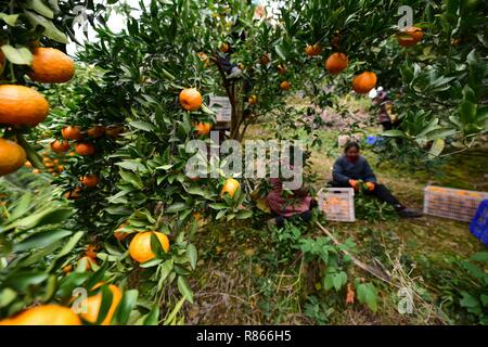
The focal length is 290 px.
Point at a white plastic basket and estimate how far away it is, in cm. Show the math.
Pixel: (337, 203)
Edge pixels: (319, 191), (355, 216)
Size in the image = sqrt((355 - 319)^2 + (216 - 191)^2) = 44 px
Real size ≈ 44.7 cm
Depth = focal length * real size / size in the image = 290 * 44.7 / 44 = 294.6 cm
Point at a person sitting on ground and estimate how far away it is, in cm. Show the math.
Pixel: (364, 172)
Edge pixels: (337, 158), (420, 216)
Size in the image = sqrt((420 - 337)^2 + (216 - 158)^2) = 101 px
Real size ≈ 121.6 cm
Depth = focal length * real size / size in the image = 290 * 121.6 / 101 = 349.1 cm
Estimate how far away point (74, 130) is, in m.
1.771
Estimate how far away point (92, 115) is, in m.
1.737
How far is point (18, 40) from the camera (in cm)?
103.8
